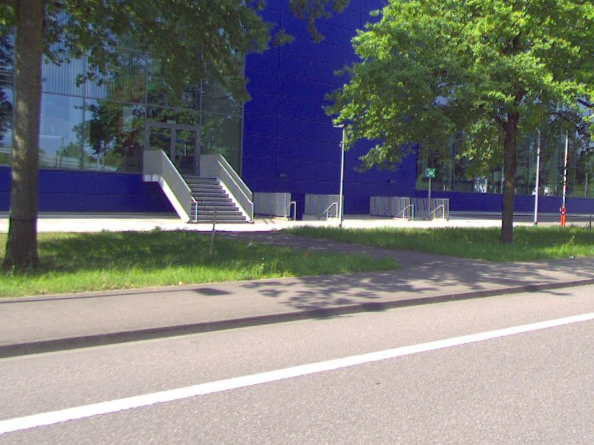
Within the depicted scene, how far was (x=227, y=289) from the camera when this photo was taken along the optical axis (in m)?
9.84

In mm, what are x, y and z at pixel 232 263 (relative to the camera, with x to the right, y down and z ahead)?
(-1330, 829, 13532)

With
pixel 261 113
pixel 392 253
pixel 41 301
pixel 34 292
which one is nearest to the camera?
pixel 41 301

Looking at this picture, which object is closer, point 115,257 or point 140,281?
point 140,281

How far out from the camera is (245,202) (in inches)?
1062

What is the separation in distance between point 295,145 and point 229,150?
1027 cm

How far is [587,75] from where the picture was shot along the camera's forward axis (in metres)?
17.5

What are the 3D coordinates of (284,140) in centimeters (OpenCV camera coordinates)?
(-59, -407, 3282)

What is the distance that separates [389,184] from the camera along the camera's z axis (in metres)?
37.3

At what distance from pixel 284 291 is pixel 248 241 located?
798 centimetres

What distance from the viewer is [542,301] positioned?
10.1 meters

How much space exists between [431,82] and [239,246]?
724 cm

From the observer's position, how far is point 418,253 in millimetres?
16212

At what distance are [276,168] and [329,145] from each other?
369cm

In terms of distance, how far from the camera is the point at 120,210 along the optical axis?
28.0 metres

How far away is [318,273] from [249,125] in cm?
2063

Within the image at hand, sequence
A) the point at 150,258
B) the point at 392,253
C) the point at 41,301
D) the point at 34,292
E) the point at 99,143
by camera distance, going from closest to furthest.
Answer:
the point at 41,301, the point at 34,292, the point at 150,258, the point at 392,253, the point at 99,143

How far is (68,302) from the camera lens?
855 centimetres

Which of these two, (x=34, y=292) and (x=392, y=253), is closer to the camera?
(x=34, y=292)

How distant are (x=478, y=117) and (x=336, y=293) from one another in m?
17.2

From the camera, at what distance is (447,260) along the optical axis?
14751mm

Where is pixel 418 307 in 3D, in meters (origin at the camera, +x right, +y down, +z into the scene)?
(1.83, 1.22, 9.41)

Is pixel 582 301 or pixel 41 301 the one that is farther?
pixel 582 301
